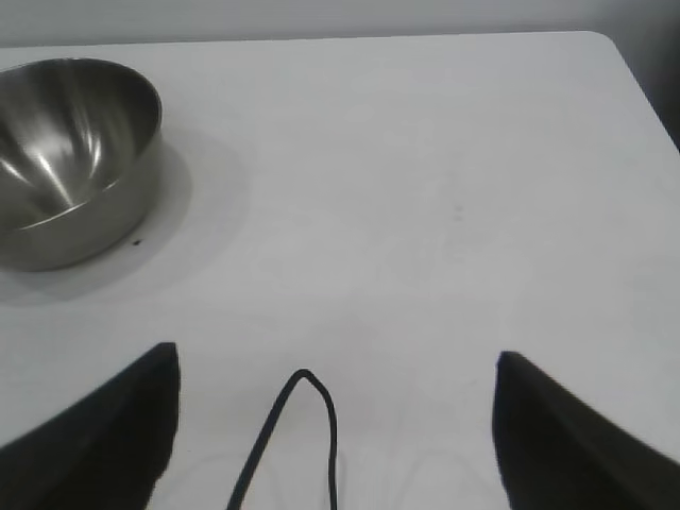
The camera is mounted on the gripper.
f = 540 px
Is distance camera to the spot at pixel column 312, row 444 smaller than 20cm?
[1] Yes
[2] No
2
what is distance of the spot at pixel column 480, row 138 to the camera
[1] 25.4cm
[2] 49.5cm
2
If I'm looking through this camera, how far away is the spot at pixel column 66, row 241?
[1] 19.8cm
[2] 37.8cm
2
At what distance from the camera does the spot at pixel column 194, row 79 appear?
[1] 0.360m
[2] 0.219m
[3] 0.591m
3
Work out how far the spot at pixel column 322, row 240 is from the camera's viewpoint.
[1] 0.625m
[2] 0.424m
2
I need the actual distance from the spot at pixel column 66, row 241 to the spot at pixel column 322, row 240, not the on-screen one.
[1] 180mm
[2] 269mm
1
